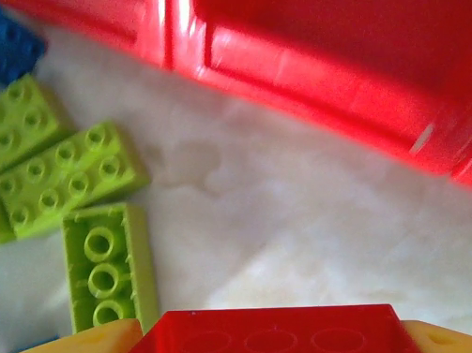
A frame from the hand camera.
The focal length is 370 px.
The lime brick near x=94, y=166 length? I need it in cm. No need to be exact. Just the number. 6
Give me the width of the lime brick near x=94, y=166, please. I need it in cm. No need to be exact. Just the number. 3
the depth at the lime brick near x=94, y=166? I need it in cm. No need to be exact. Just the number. 17
